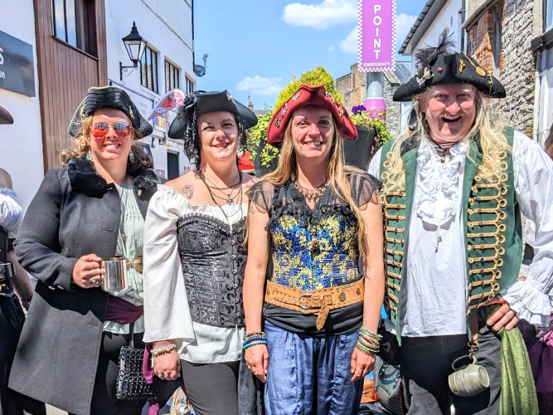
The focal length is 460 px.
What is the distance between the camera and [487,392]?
6.25 ft

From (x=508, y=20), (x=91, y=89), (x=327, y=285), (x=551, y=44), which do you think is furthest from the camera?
(x=508, y=20)

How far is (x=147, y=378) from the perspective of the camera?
1.98 m

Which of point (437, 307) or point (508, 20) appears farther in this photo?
point (508, 20)

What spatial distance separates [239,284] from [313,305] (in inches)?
13.3

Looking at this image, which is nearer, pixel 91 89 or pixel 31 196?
pixel 91 89

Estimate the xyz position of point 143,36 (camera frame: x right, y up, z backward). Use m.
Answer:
(-3.49, 4.50, -11.86)

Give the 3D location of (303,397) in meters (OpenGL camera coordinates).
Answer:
(0.11, -0.76, -1.83)

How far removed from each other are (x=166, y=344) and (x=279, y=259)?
1.98ft

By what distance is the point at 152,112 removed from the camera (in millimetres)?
11569

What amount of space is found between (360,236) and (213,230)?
0.62 meters

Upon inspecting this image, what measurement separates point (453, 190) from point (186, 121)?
3.93ft

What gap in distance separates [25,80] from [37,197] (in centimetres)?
637

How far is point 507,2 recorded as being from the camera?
9.19m

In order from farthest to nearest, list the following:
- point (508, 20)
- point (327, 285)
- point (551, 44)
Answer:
1. point (508, 20)
2. point (551, 44)
3. point (327, 285)

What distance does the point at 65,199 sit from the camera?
6.66 feet

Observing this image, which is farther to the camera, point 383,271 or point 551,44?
point 551,44

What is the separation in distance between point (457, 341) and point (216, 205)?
45.8 inches

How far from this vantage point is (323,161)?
6.56ft

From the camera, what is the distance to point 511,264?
1887 mm

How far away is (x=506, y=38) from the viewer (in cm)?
939

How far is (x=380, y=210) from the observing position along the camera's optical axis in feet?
6.40

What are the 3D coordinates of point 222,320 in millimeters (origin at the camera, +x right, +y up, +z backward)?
(-230, -481, -1932)
